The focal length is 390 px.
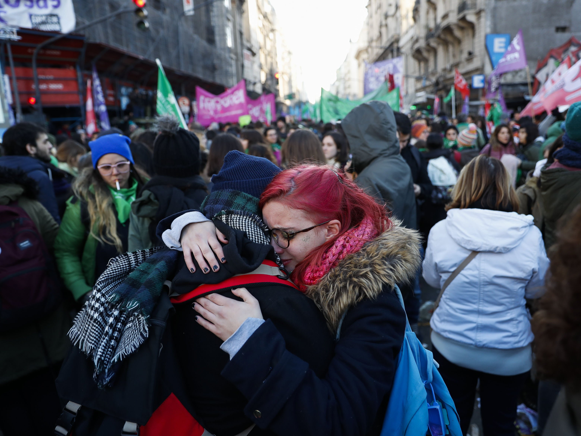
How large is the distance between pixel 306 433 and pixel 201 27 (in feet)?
110

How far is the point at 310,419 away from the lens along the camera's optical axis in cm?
104

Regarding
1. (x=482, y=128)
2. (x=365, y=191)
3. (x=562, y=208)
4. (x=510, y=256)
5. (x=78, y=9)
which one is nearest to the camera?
(x=365, y=191)

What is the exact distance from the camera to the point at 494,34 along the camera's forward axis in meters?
23.5

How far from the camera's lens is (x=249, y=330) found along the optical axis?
108cm

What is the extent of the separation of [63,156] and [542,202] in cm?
561

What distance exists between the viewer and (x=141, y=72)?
19891 millimetres

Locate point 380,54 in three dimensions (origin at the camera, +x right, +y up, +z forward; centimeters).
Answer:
(1407, 2535, 5990)

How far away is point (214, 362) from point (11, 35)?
13.7 m

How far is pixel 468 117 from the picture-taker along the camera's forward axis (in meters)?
10.5

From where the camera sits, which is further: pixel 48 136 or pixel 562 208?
pixel 48 136

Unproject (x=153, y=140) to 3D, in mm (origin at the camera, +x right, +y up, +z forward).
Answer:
(-1748, 999, 5020)

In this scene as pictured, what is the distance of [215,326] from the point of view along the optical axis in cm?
111

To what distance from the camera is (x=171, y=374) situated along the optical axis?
1.16 m

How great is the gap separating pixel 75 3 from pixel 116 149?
47.0 feet

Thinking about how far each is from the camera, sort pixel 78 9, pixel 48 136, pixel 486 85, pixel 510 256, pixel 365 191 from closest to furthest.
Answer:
pixel 365 191 → pixel 510 256 → pixel 48 136 → pixel 78 9 → pixel 486 85

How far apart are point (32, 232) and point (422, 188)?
3.77 meters

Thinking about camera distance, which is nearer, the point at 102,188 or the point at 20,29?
the point at 102,188

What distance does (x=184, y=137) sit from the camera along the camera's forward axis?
2755mm

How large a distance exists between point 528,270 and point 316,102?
22.7m

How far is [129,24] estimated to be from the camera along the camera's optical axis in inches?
725

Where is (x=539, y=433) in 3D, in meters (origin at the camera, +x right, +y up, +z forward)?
(1.70, -1.46, 2.60)
